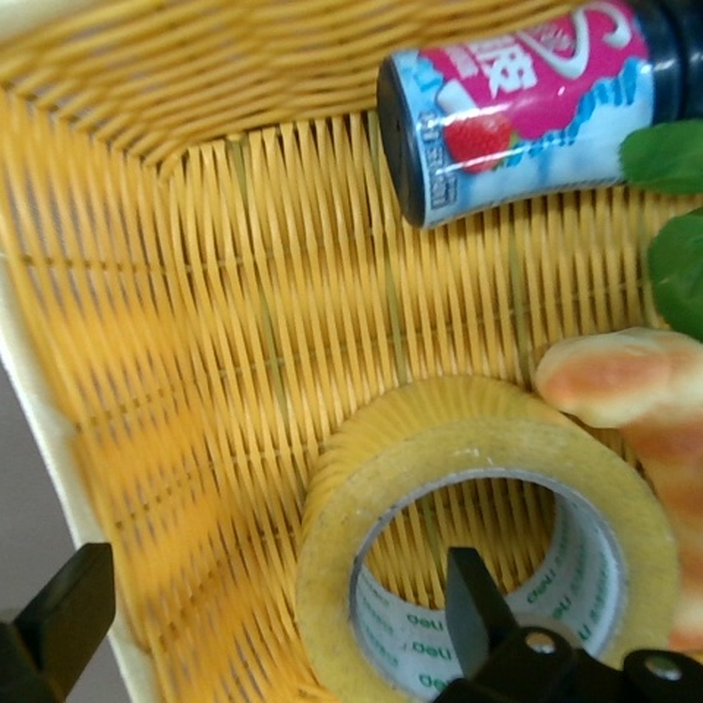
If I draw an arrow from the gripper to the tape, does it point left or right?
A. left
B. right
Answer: B
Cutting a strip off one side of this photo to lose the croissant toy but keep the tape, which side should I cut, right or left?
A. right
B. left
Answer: A
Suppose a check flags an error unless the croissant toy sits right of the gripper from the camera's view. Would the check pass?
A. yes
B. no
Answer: A
